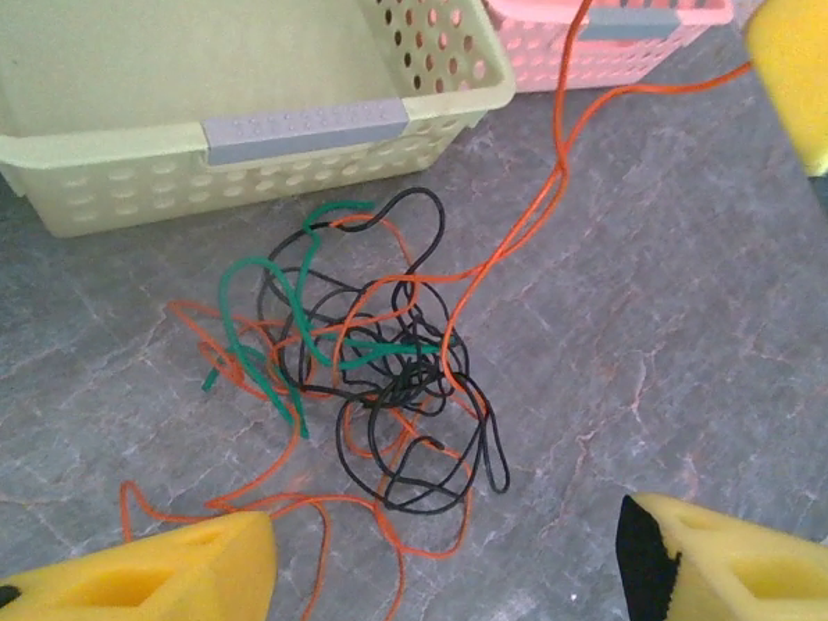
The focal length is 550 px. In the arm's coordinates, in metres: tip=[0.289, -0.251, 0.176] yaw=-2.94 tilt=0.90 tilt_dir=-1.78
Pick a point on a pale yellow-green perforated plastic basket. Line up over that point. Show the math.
Pale yellow-green perforated plastic basket: at (159, 103)
Spot straight below the gripper: (278, 521)
Offset right in the image ≈ -0.075 m
Offset up in the image ≈ 0.190 m
Image right, in the arm's axes = (cos(yaw), sin(yaw)) = (cos(-2.94), sin(-2.94)) = (-0.980, -0.200)
Image up, in the arm's axes = (-sin(yaw), cos(yaw)) = (0.200, -0.980)
Move = offset right * image right + offset up * image up = -0.075 * (-0.980, -0.200) + 0.190 * (0.200, -0.980) = (0.112, -0.171) m
Target = tip + move = (0.289, -0.251) + (0.112, -0.171) = (0.401, -0.422) m
Distance to move = sqrt(0.112^2 + (-0.171)^2) = 0.204 m
Lined up before the move (within 0.02 m)? 0.204 >= 0.02, so no
